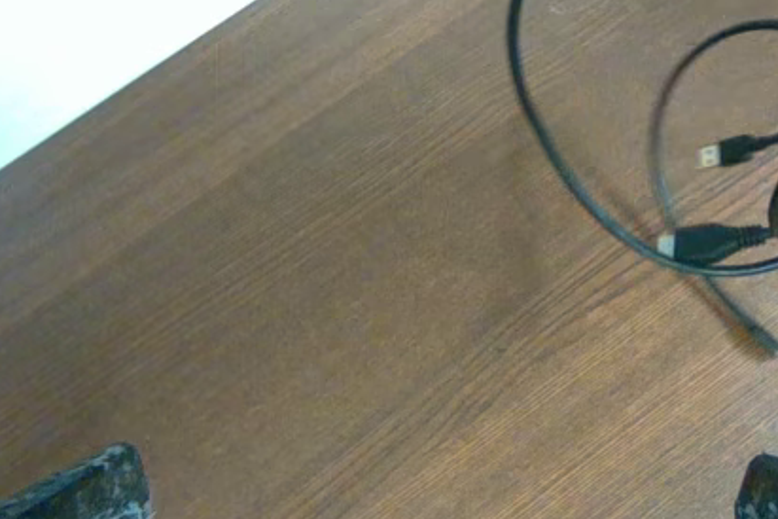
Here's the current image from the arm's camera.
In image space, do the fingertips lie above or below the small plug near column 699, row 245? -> Below
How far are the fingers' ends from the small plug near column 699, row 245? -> Approximately 37.3 centimetres
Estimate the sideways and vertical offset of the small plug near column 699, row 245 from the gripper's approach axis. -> Right by 16.9 centimetres, down by 10.1 centimetres
